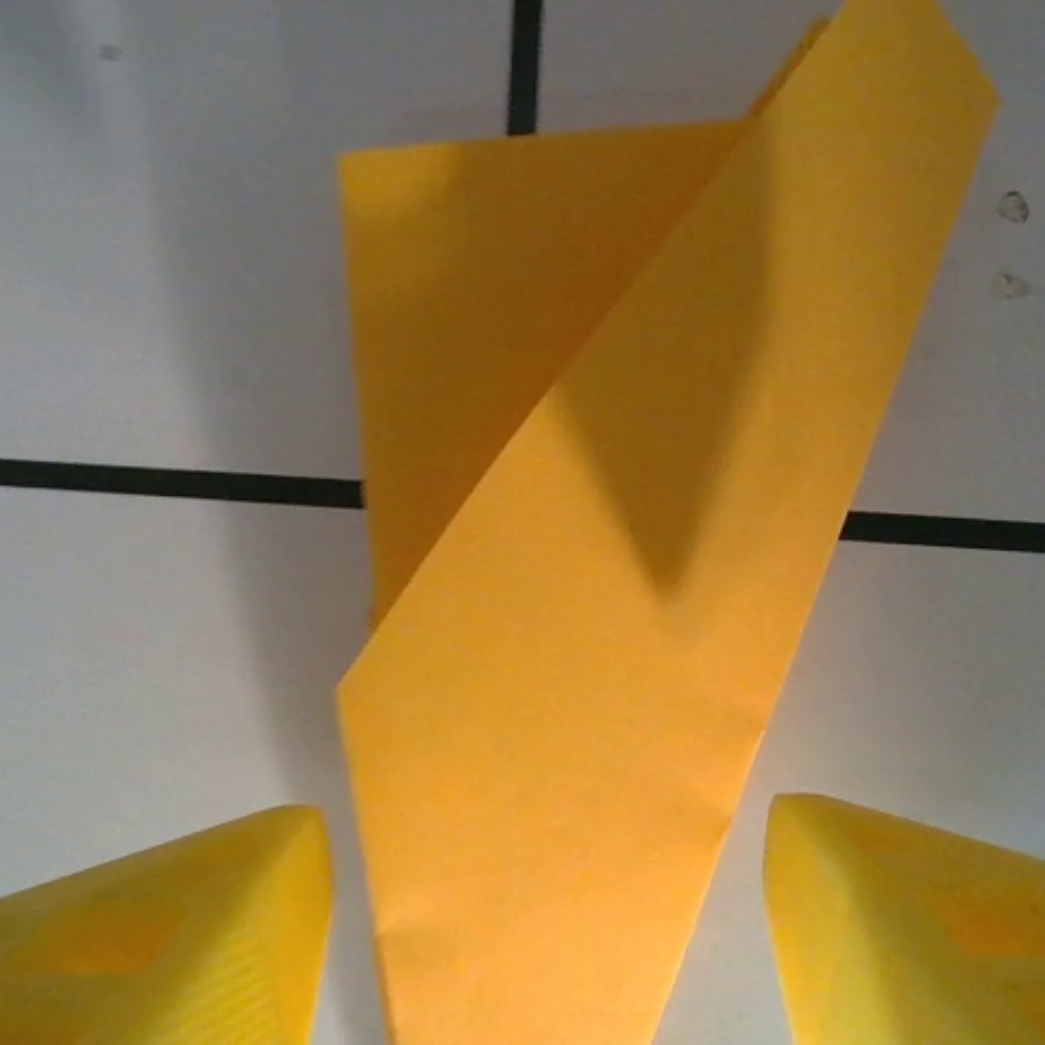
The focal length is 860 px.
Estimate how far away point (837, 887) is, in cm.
7.2
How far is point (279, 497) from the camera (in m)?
0.118
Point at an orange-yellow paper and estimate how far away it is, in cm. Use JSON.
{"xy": [634, 338], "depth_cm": 9.6}
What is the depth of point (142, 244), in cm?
11.6
